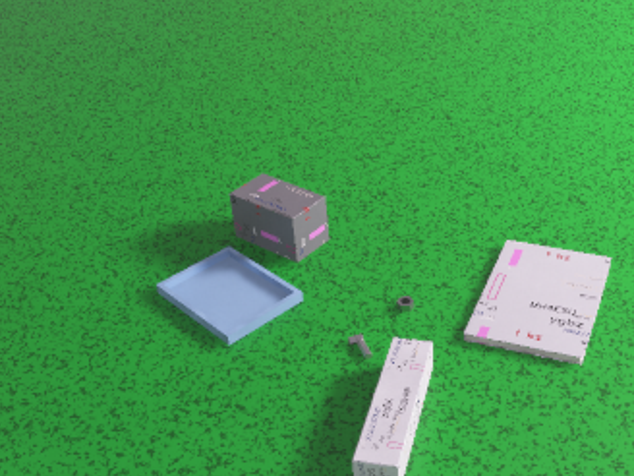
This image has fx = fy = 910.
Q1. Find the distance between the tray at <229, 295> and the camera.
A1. 120.9 centimetres.

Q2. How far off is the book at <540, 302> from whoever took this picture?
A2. 112.6 centimetres.

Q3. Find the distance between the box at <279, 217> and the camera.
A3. 123.8 centimetres.

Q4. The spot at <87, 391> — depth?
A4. 108.3 centimetres.

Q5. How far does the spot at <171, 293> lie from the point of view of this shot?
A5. 120.6 centimetres.

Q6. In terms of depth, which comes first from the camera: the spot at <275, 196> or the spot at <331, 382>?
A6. The spot at <331, 382>.

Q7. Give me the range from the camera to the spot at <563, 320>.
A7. 109.4 centimetres.

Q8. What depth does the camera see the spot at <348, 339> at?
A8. 110.7 centimetres.

